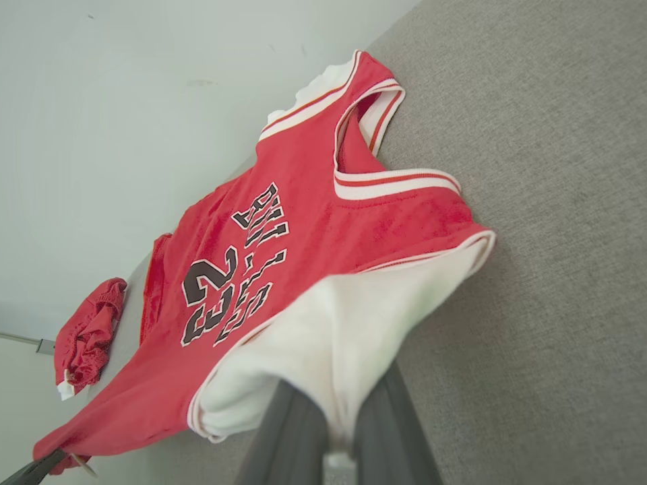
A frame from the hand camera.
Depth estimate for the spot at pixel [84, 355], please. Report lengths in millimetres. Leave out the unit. 505
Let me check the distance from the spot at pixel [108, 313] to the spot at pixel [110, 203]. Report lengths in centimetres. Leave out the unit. 35.8
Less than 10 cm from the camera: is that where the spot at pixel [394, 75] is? No.
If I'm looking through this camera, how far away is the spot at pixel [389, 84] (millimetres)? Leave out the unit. 278
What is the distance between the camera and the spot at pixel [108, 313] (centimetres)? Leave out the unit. 54.0
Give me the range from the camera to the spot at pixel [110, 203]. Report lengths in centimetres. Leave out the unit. 79.9
